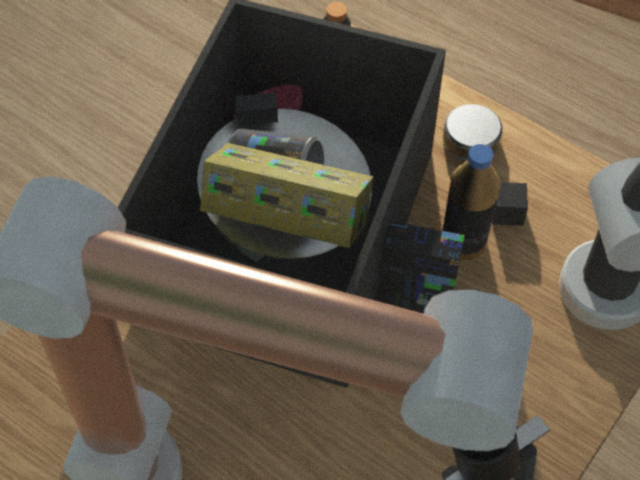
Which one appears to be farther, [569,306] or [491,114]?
[491,114]

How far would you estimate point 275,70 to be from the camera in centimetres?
156.0

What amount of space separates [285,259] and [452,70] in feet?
5.133

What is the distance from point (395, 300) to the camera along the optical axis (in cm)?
142.3

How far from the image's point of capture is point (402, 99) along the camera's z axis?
1.520m

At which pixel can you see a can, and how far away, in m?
(471,129), 1.591 m

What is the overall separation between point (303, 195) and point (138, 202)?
20.6 centimetres

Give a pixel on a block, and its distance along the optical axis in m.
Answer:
(256, 109), 1.442 m

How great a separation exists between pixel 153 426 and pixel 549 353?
52.8 centimetres

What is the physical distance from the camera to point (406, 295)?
1406mm

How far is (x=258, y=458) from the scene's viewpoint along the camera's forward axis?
4.441 feet

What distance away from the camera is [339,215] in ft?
4.180

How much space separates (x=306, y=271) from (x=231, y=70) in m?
0.303

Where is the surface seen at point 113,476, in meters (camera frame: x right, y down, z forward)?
(-0.226, 0.259, 1.201)

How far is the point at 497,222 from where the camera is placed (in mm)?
1537

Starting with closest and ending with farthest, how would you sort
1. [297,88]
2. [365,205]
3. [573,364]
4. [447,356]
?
1. [447,356]
2. [365,205]
3. [573,364]
4. [297,88]

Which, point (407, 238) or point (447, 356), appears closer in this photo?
point (447, 356)

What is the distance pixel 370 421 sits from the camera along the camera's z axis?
138.0 centimetres

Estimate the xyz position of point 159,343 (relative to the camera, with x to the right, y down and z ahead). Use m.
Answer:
(-0.211, 0.136, 1.441)
